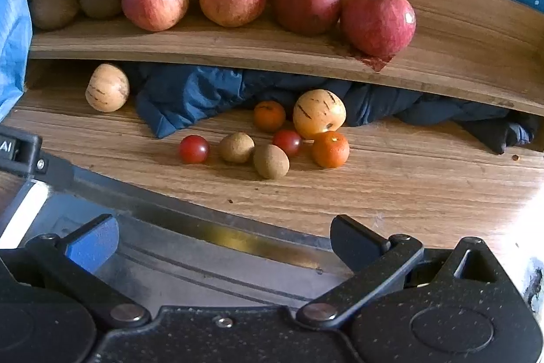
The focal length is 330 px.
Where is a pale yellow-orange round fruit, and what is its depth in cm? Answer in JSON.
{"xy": [109, 88], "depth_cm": 30.0}
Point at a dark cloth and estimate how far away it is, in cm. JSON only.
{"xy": [177, 96], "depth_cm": 29.8}
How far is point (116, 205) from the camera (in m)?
0.249
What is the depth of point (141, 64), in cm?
31.8
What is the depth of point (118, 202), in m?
0.248
